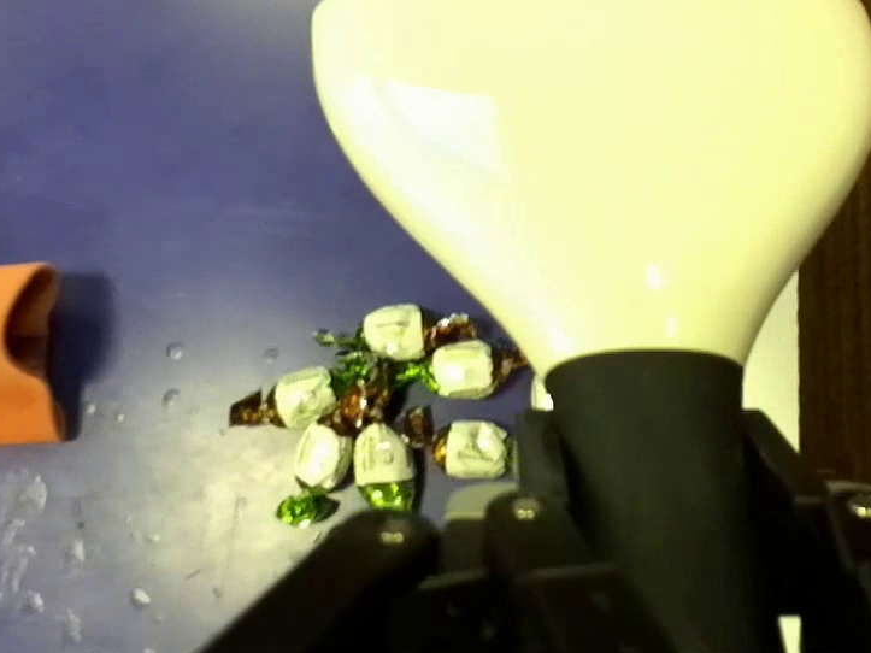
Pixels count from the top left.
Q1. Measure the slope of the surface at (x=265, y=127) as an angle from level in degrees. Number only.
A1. 0

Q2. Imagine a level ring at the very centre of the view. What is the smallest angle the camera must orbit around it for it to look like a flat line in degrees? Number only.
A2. 79

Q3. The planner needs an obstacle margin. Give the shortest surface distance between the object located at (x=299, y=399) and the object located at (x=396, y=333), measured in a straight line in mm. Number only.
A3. 18

